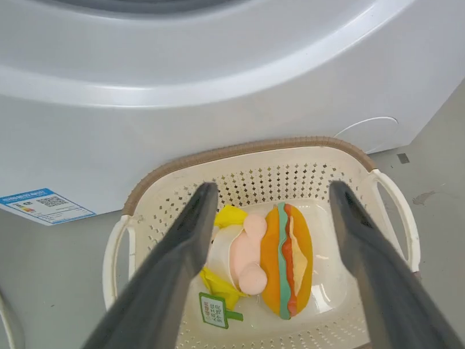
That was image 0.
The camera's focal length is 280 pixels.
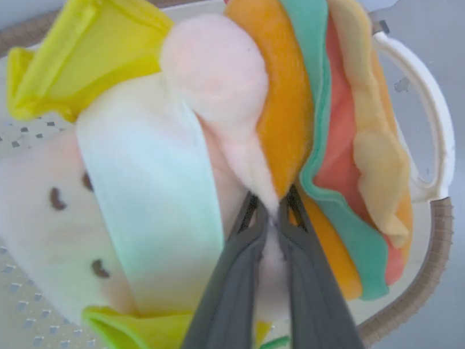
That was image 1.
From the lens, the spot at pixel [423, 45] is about 0.339 m away.
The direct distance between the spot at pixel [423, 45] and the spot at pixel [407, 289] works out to 0.337 m.
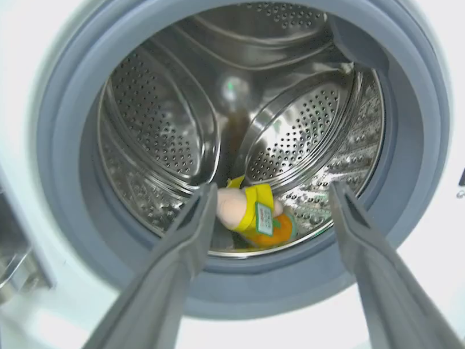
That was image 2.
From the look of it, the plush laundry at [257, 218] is 0.435 m from the camera.
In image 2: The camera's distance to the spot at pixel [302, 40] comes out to 0.520 m.
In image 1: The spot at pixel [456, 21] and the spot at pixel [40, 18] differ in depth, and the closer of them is the spot at pixel [40, 18].
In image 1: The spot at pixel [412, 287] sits 0.165 m from the camera.
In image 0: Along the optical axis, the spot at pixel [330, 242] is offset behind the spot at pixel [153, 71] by 0.151 m.
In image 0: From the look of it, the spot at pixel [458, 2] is 0.207 m from the camera.
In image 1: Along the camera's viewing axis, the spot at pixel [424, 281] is 0.162 m out.
